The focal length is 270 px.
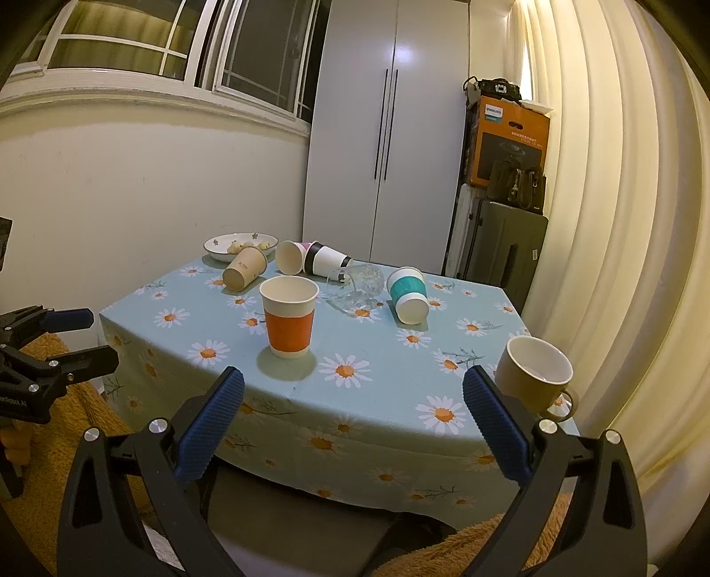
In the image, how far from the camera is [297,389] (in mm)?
292

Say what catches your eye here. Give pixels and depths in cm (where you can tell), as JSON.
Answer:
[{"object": "glass", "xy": [358, 284]}, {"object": "window", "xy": [147, 45]}, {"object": "wardrobe", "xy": [391, 124], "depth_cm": 148.0}, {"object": "curtain", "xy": [621, 178]}]

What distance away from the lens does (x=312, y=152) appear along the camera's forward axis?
1.659 m

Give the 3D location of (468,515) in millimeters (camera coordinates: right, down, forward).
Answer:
(183, 345, 292)

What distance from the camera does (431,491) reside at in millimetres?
287

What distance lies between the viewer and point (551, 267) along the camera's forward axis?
1043 millimetres

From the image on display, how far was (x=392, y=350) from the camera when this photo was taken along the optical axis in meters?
0.382

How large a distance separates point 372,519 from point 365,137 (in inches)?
73.81

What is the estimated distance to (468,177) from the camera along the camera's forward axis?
4.395 feet

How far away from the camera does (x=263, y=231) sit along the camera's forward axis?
57.01 inches

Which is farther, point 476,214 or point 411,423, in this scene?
point 476,214

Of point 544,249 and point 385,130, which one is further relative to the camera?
point 385,130

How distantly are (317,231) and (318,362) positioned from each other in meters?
1.647

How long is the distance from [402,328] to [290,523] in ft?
1.624

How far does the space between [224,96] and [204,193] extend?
1.385 ft

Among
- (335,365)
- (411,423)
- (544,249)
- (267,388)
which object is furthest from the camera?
(544,249)

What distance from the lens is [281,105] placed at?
127.4cm

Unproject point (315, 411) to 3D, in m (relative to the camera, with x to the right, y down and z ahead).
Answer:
(-0.039, 0.125, 0.272)
